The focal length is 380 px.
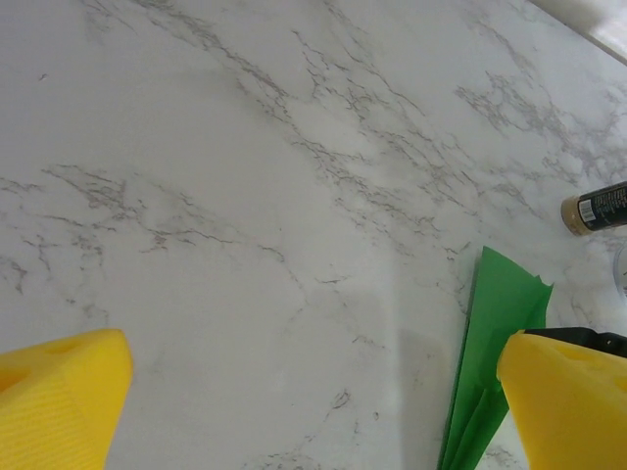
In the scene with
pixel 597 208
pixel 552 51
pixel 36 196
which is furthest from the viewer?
pixel 552 51

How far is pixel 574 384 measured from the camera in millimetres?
68

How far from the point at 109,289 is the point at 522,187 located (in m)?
0.339

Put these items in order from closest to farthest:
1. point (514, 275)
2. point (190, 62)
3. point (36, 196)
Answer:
point (36, 196)
point (190, 62)
point (514, 275)

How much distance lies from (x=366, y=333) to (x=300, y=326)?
0.047 metres

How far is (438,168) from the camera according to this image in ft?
1.004

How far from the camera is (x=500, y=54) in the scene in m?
0.378

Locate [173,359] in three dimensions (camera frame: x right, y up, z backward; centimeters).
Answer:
(-7.1, -6.5, -19.5)

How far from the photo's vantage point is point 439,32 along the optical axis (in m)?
0.344

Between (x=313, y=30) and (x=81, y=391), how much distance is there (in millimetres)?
279

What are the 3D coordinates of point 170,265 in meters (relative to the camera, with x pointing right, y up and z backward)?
(-0.076, -0.017, -0.205)

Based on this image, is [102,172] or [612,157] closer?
[102,172]

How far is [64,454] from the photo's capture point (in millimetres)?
71

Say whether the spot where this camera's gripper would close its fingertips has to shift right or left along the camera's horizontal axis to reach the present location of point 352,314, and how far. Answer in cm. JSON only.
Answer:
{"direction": "right", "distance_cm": 2.5}

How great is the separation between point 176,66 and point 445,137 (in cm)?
21.2

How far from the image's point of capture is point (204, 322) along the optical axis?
20.6cm

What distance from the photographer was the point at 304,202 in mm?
248

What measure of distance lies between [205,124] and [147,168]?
0.146 ft

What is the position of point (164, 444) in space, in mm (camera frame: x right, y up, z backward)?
(-72, -103, -186)

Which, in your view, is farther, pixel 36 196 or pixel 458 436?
pixel 458 436

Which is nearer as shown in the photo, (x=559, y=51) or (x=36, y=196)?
(x=36, y=196)

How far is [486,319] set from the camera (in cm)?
28.9

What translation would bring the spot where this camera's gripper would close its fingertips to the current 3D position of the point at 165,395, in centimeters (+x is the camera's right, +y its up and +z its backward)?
(-7.5, -5.1, -9.5)

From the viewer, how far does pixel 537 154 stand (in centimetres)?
36.8

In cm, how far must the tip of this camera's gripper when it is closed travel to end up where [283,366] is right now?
13.3

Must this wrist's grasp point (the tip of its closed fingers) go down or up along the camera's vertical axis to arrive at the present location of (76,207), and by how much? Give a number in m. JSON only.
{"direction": "up", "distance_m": 0.043}

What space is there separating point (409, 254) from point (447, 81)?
166 mm
